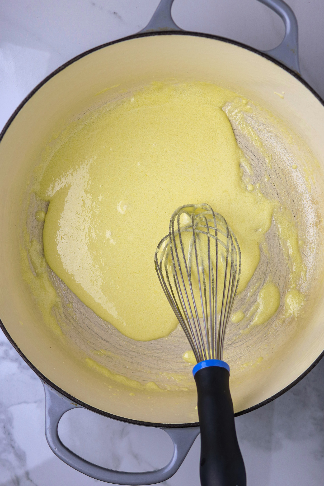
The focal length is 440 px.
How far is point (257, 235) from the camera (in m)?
0.374
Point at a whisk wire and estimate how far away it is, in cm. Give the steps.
Position in the image: (199, 275)
Opposite edges: (194, 205), (207, 358)
Apparent span = √((207 - 194)² + (358 - 205)²) = 154 px
Physical span ≈ 12.8 cm
Depth = focal length × physical span / apparent span = 440 × 12.8 / 154 = 36.6 cm
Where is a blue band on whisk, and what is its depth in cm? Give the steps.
Position in the image: (210, 364)
Opposite edges: (193, 367), (227, 363)
Apparent span = √((227 - 193)² + (367 - 363)²) = 34 px
Physical span ≈ 2.2 cm
Depth = focal length × physical span / apparent span = 440 × 2.2 / 34 = 28.5 cm
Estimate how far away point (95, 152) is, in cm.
37.2
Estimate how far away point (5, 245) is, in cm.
34.8
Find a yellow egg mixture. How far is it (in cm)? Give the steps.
Position in the image: (142, 197)
Opposite edges: (97, 313), (199, 84)
Apparent span = √((199 - 97)² + (313 - 84)²) = 251 px
Physical span ≈ 21.0 cm
Depth = focal length × physical span / apparent span = 440 × 21.0 / 251 = 36.8 cm
